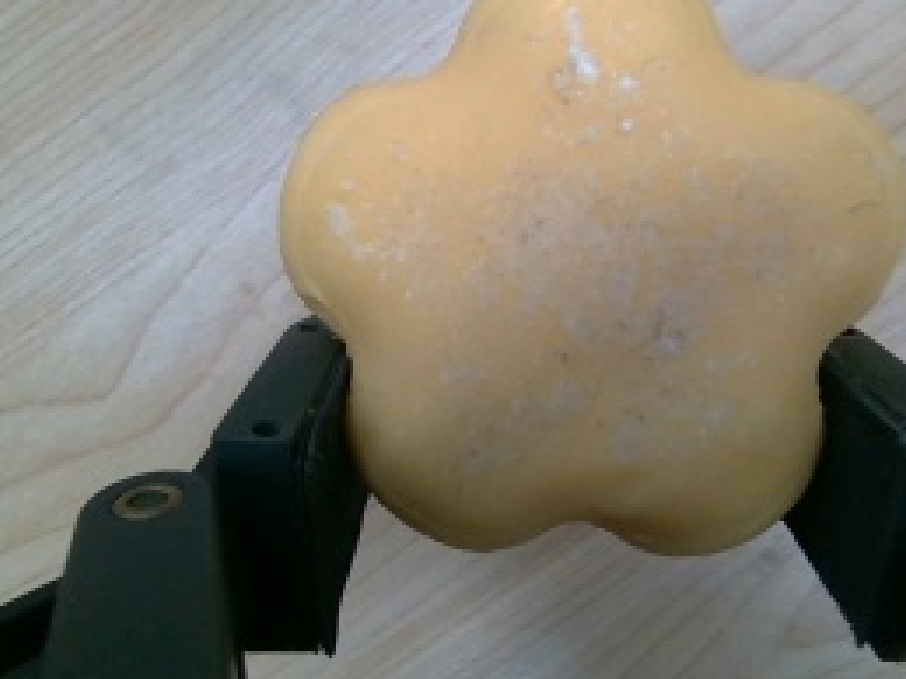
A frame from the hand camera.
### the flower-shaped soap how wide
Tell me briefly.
The flower-shaped soap is approximately 2.5 inches in width.

